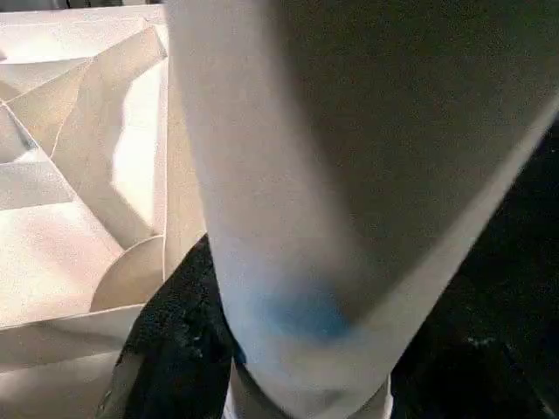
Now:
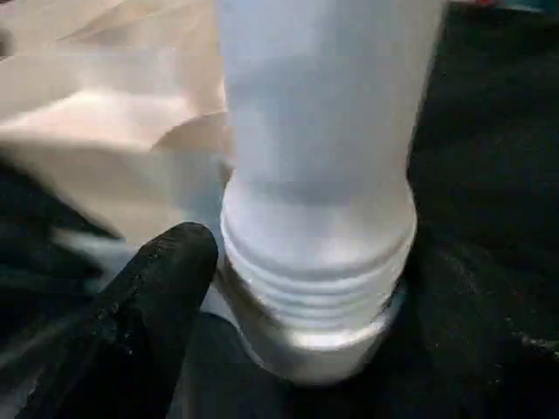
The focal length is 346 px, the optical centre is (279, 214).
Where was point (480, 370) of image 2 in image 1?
out of view
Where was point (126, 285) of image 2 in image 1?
on the gripper
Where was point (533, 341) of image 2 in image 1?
on the gripper
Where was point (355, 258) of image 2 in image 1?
out of view
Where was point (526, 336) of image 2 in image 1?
on the gripper
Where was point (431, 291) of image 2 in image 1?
on the gripper
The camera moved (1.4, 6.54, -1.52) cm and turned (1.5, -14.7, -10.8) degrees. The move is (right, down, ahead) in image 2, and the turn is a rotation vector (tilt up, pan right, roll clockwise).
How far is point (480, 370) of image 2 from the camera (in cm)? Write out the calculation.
In image 1: out of view, so can't triangulate
Depth by eye ≈ 7.0 cm
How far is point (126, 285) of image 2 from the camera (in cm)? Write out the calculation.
In image 1: it moves with the camera, so can't triangulate
Depth by eye ≈ 7.3 cm
